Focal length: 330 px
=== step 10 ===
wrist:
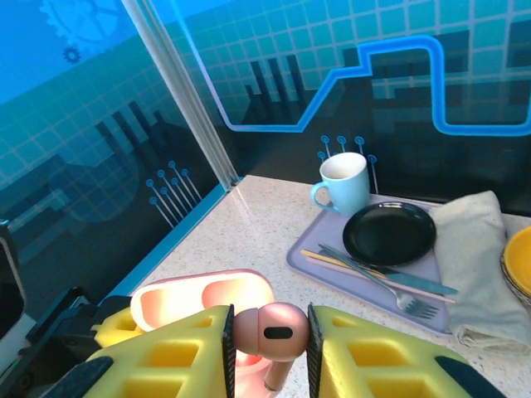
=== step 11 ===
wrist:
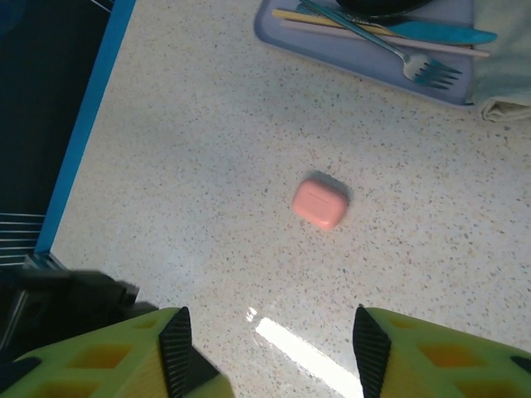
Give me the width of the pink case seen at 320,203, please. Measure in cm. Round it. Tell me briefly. 6 centimeters
